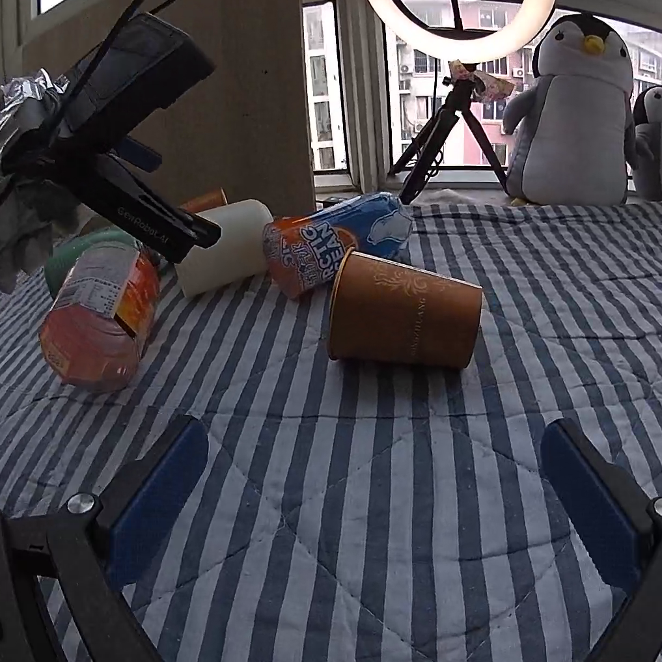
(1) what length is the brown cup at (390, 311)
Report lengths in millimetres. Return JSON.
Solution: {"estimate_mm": 86}
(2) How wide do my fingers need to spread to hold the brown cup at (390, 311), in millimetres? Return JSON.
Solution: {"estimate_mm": 58}
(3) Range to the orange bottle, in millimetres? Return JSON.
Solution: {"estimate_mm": 221}
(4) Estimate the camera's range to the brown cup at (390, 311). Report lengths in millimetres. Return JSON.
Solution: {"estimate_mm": 228}
